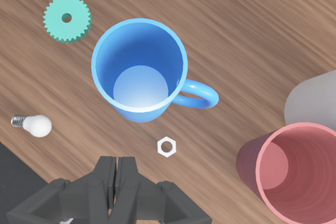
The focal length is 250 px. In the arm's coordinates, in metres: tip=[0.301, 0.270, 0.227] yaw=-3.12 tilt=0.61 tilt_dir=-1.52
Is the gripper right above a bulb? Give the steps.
Bulb: pixel (33, 124)
Spot straight below the gripper: (131, 151)
Offset right in the picture ≈ -0.102 m
Offset up in the picture ≈ 0.027 m
Picture right, in the arm's axes = (cos(yaw), sin(yaw)) = (cos(-3.12), sin(-3.12)) = (-1.000, -0.022)
Picture up, in the arm's axes = (-sin(yaw), cos(yaw)) = (0.022, -1.000)
Move = offset right × picture right + offset up × picture up = -0.102 × (-1.000, -0.022) + 0.027 × (0.022, -1.000) = (0.103, -0.025) m
Target = tip + move = (0.301, 0.270) + (0.103, -0.025) = (0.404, 0.245) m
Distance to move = √(0.103² + (-0.025)²) = 0.106 m
Lined up (within 0.02 m)? 0.106 ≥ 0.02, so no
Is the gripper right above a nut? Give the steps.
Nut: pixel (172, 149)
Spot straight below the gripper: (131, 151)
Offset right in the picture ≈ 0.044 m
Offset up in the picture ≈ 0.004 m
Picture right, in the arm's axes = (cos(yaw), sin(yaw)) = (cos(-3.12), sin(-3.12)) = (-1.000, -0.022)
Picture up, in the arm's axes = (-sin(yaw), cos(yaw)) = (0.022, -1.000)
Move = offset right × picture right + offset up × picture up = 0.044 × (-1.000, -0.022) + 0.004 × (0.022, -1.000) = (-0.044, -0.005) m
Target = tip + move = (0.301, 0.270) + (-0.044, -0.005) = (0.257, 0.265) m
Distance to move = √((-0.044)² + (-0.005)²) = 0.044 m
Lined up (within 0.02 m)? 0.044 ≥ 0.02, so no
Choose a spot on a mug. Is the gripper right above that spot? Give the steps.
Mug: pixel (145, 71)
Spot straight below the gripper: (131, 151)
Offset right in the picture ≈ 0.014 m
Offset up in the picture ≈ 0.092 m
Picture right, in the arm's axes = (cos(yaw), sin(yaw)) = (cos(-3.12), sin(-3.12)) = (-1.000, -0.022)
Picture up, in the arm's axes = (-sin(yaw), cos(yaw)) = (0.022, -1.000)
Move = offset right × picture right + offset up × picture up = 0.014 × (-1.000, -0.022) + 0.092 × (0.022, -1.000) = (-0.012, -0.092) m
Target = tip + move = (0.301, 0.270) + (-0.012, -0.092) = (0.289, 0.178) m
Distance to move = √((-0.012)² + (-0.092)²) = 0.093 m
Lined up (within 0.02 m)? 0.093 ≥ 0.02, so no
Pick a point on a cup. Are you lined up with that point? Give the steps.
Cup: pixel (292, 172)
Spot straight below the gripper: (131, 151)
Offset right in the picture ≈ 0.172 m
Offset up in the picture ≈ -0.016 m
Picture right, in the arm's axes = (cos(yaw), sin(yaw)) = (cos(-3.12), sin(-3.12)) = (-1.000, -0.022)
Picture up, in the arm's axes = (-sin(yaw), cos(yaw)) = (0.022, -1.000)
Move = offset right × picture right + offset up × picture up = 0.172 × (-1.000, -0.022) + (-0.016) × (0.022, -1.000) = (-0.172, 0.012) m
Target = tip + move = (0.301, 0.270) + (-0.172, 0.012) = (0.129, 0.282) m
Distance to move = √((-0.172)² + 0.012²) = 0.172 m
Lined up (within 0.02 m)? 0.172 ≥ 0.02, so no
